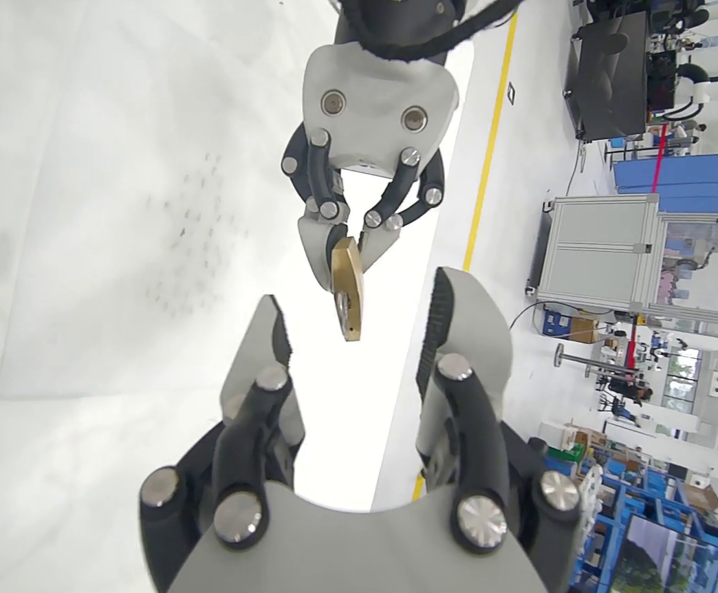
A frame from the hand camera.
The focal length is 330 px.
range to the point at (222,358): 0.320 m.
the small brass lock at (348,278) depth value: 0.156 m.
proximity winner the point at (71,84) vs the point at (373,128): The point at (373,128).
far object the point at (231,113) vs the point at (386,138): The point at (231,113).
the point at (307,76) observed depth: 0.148 m.
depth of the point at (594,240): 2.608 m.
